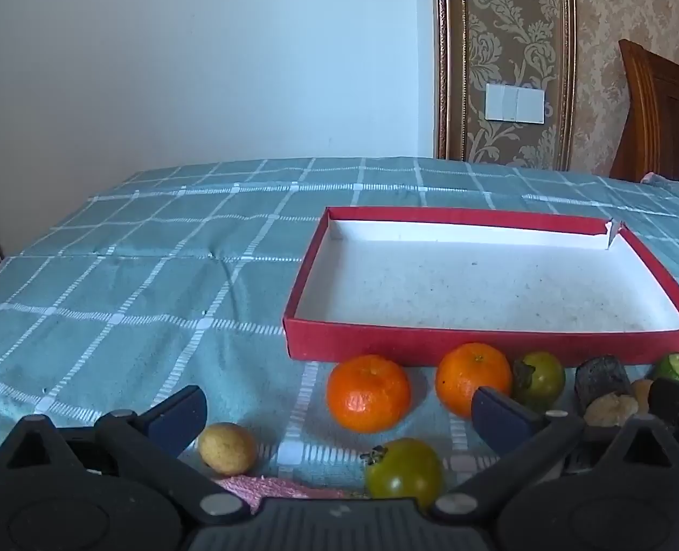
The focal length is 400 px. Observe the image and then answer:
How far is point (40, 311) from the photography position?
31.4 centimetres

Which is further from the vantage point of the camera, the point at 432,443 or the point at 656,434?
the point at 432,443

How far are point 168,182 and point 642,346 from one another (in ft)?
2.272

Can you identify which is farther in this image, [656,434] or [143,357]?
[143,357]

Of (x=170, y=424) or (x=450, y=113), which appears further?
(x=450, y=113)

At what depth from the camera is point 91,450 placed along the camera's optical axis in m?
0.079

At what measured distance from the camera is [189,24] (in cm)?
73.9

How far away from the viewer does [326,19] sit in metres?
0.779

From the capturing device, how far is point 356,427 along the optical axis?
7.71 inches

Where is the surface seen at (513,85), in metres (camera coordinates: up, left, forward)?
(0.459, -0.416, 0.823)

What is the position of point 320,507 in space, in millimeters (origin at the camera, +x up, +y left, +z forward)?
(-38, 3, 59)

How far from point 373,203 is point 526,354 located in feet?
1.078

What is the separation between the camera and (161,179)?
0.668 metres

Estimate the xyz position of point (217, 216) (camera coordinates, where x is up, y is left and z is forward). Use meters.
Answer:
(0.074, 0.153, 0.485)

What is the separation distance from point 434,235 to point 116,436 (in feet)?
1.160

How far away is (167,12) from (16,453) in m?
0.971

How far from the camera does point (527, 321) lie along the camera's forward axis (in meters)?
0.279

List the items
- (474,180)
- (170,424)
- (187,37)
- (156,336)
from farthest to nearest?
1. (187,37)
2. (474,180)
3. (156,336)
4. (170,424)

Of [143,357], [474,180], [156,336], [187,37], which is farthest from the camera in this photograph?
[187,37]

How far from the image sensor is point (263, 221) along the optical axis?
1.513 ft

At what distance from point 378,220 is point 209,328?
0.196m

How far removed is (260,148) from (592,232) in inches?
29.72

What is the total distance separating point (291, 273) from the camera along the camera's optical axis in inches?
14.03
